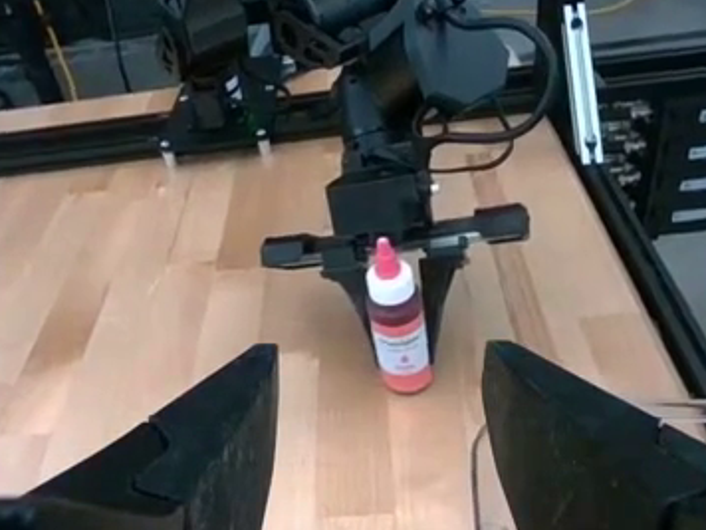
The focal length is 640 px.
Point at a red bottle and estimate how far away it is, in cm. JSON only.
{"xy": [395, 308], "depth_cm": 39.1}
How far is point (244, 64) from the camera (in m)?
0.690
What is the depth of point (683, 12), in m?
2.774
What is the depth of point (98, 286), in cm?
56.5
